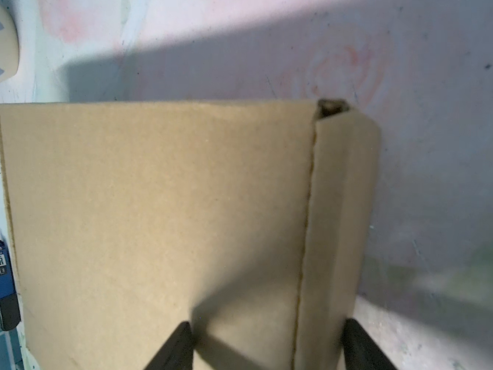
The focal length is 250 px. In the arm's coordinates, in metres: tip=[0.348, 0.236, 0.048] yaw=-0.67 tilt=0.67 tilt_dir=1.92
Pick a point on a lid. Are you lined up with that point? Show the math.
Lid: at (154, 208)
Spot straight below the gripper: (264, 329)
Error right in the image ≈ -0.040 m
Error up in the image ≈ 0.042 m
Image right, in the arm's axes = (cos(yaw), sin(yaw)) = (cos(-0.67), sin(-0.67)) = (0.784, -0.621)
Image up, in the arm's axes = (-sin(yaw), cos(yaw)) = (0.621, 0.784)
Move = error right · image right + error up · image up = -0.040 · (0.784, -0.621) + 0.042 · (0.621, 0.784) = (-0.005, 0.058) m
Goal = tip + move = (0.348, 0.236) + (-0.005, 0.058) = (0.343, 0.294) m
Length of the move = √((-0.005)² + 0.058²) = 0.058 m
Lined up (within 0.02 m)? 0.058 ≥ 0.02, so no
